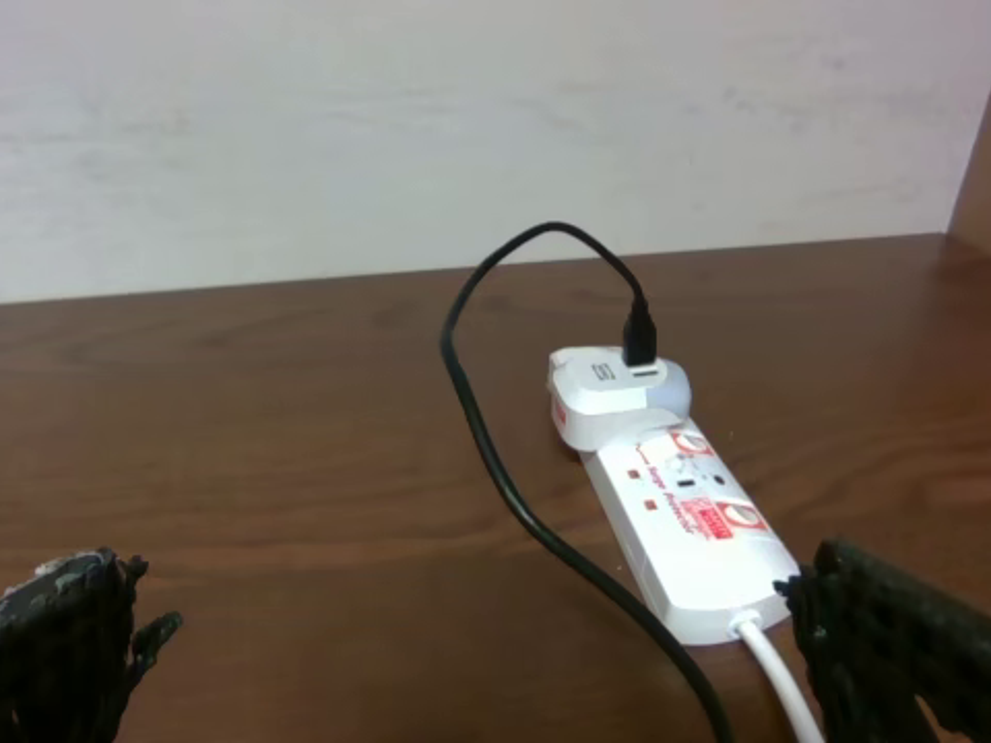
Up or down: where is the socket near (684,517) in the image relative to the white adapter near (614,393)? down
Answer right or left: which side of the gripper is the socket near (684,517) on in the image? right
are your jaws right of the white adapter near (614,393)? no
